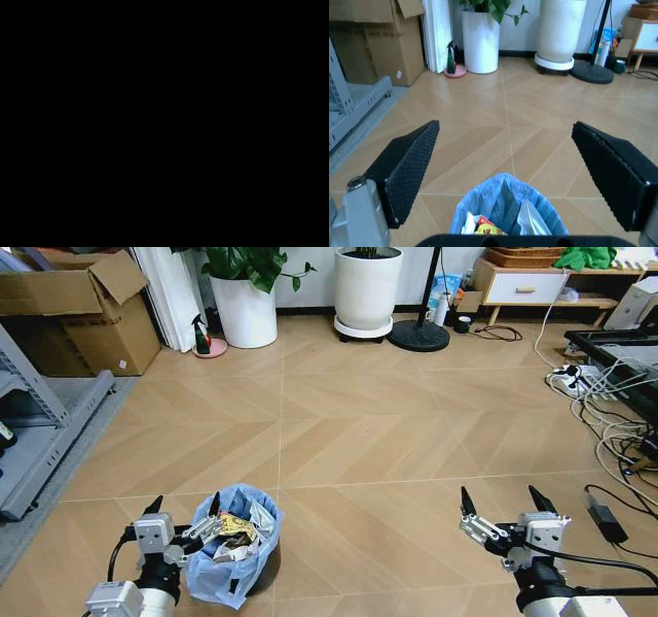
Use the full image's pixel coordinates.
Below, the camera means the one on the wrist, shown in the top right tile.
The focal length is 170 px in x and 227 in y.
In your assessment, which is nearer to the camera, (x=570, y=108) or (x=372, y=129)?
(x=372, y=129)

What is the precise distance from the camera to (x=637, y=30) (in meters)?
1.71

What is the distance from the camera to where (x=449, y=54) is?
1489 mm

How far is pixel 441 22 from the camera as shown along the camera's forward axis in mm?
1483

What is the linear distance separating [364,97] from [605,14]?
198.1cm

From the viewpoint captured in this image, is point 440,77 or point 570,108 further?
point 440,77

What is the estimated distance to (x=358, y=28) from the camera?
3.942ft

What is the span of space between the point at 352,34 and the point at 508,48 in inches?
59.16

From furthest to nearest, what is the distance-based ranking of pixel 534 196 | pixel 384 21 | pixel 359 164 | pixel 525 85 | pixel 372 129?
1. pixel 525 85
2. pixel 384 21
3. pixel 372 129
4. pixel 359 164
5. pixel 534 196

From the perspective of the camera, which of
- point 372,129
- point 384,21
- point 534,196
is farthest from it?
point 384,21

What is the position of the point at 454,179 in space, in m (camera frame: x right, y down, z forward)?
(-0.167, 0.183, 0.741)

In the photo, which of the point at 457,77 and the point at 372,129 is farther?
the point at 457,77

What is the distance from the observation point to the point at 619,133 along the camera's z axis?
40.22 inches

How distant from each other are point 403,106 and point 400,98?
0.11m

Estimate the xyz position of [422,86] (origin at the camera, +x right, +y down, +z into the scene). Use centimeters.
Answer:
(-59.1, -24.2, 140.4)

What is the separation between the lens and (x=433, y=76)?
154.3cm

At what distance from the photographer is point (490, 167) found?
0.80 m

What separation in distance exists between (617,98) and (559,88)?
46.2 cm

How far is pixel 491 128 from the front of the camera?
1.01 m

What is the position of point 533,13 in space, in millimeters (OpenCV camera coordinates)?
(473, -950, 1893)

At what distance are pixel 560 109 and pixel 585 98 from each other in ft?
0.99

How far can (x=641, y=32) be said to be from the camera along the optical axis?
1670 mm

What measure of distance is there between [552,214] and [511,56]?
1.89 meters
